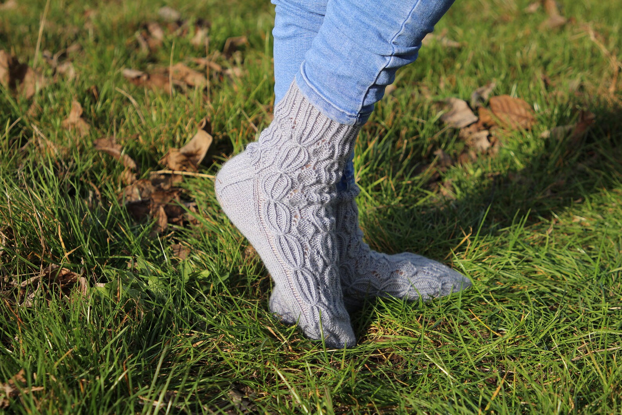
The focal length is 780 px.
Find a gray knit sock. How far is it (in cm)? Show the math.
Position in the image: (293, 212)
Edge pixels: (290, 87), (312, 337)
Apparent size = √((312 − 290)² + (337 − 87)²) = 251 px
True size ≈ 27.4 cm
Distance = focal length × true size / apparent size = 780 × 27.4 / 251 = 85.1 cm
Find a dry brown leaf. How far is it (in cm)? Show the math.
Position in the image: (190, 150)
Edge pixels: (170, 169), (211, 128)
Apparent size = √((211 − 170)² + (169 − 128)²) = 58 px
True size ≈ 8.4 cm
Distance = focal length × true size / apparent size = 780 × 8.4 / 58 = 113.0 cm
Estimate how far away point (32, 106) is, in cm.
119.2
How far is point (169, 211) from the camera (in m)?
1.078
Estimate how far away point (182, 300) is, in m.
0.884
